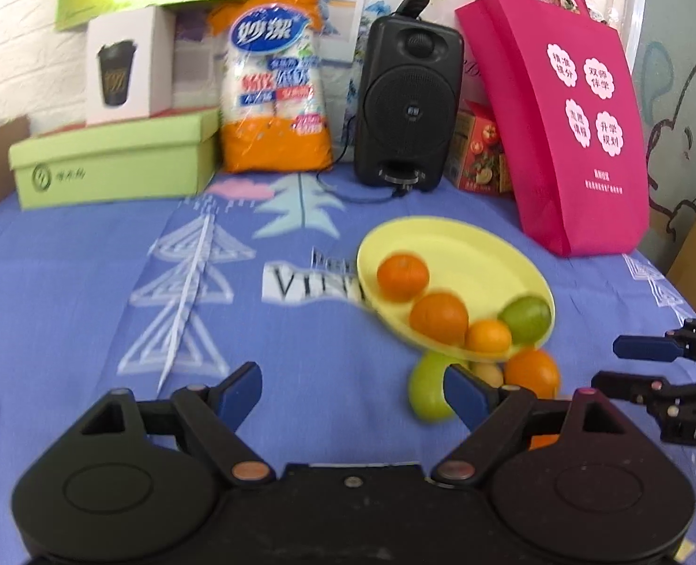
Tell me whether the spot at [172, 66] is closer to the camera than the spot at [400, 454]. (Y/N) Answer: N
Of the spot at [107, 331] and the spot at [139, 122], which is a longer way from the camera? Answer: The spot at [139, 122] is the more distant one.
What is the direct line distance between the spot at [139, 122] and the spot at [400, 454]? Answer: Roughly 38.7cm.
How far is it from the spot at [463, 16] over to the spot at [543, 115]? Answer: 22.0cm or so.
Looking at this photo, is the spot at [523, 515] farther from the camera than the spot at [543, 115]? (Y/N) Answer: N
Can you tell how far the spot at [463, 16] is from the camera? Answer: Somewhere near 39.6cm.
